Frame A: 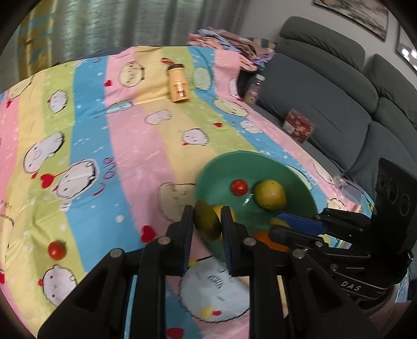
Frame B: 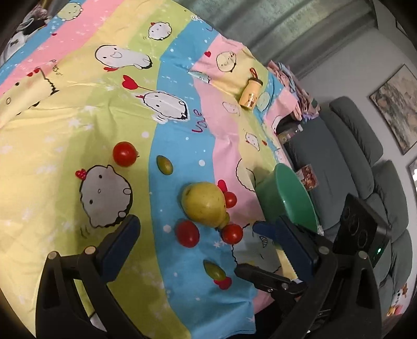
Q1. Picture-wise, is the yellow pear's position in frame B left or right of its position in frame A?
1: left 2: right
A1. 1

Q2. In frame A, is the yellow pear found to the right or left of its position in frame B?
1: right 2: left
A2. 1

